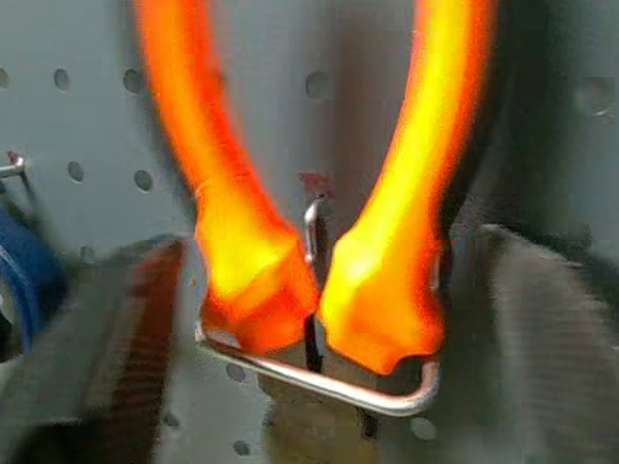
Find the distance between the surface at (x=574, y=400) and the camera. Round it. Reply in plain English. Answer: The distance between the camera and the surface at (x=574, y=400) comes out to 0.08 metres.
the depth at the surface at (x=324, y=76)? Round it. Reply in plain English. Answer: The depth of the surface at (x=324, y=76) is 0.11 metres.
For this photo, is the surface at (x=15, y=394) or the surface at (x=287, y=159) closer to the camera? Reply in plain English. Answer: Of the surface at (x=15, y=394) and the surface at (x=287, y=159), the camera is closer to the surface at (x=15, y=394).
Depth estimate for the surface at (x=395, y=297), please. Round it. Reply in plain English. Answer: From the lens, the surface at (x=395, y=297) is about 0.09 metres away.
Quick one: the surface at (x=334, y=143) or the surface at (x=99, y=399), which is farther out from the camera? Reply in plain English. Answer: Of the surface at (x=99, y=399) and the surface at (x=334, y=143), the more remote from the camera is the surface at (x=334, y=143).
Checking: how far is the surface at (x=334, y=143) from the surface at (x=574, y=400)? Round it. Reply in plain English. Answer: The 3D distance between the surface at (x=334, y=143) and the surface at (x=574, y=400) comes to 0.06 metres.
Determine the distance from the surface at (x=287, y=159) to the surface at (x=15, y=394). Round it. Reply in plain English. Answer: Going straight from the surface at (x=287, y=159) to the surface at (x=15, y=394) covers 0.07 metres.
